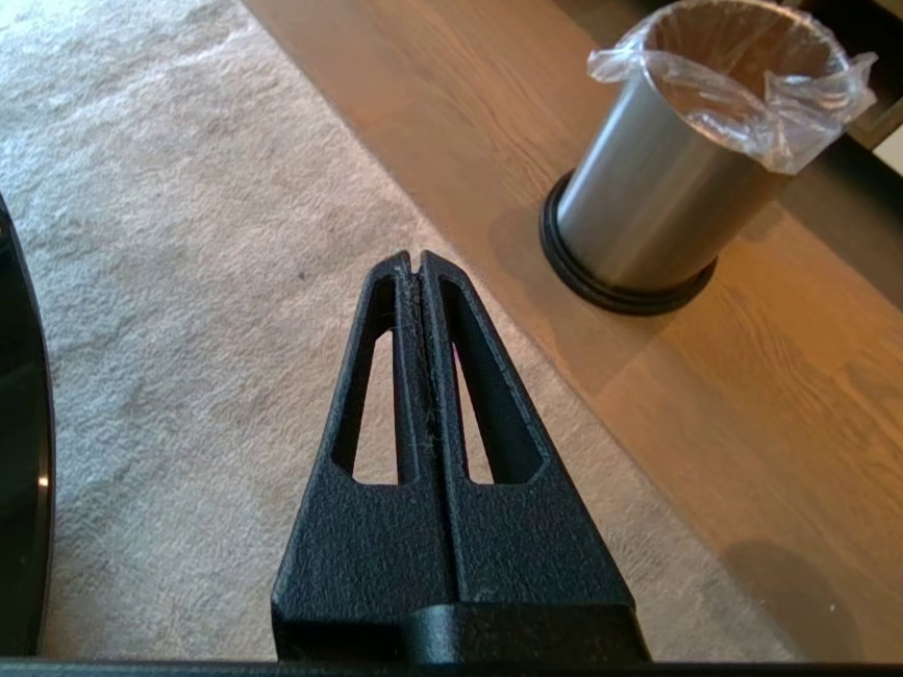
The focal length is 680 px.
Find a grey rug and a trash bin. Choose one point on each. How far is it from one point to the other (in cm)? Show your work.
Grey rug: pixel (210, 211), depth: about 89.4 cm
Trash bin: pixel (692, 66), depth: about 57.0 cm
Gap across the image: about 48.1 cm
Depth gap = 89.4 - 57.0 = 32.4 cm
Total distance = sqrt(gap across the image^2 + depth gap^2) = sqrt(48.1^2 + 32.4^2) = 58.0 cm
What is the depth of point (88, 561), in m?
0.704
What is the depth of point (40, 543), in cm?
29.4
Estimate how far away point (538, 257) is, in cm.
88.2
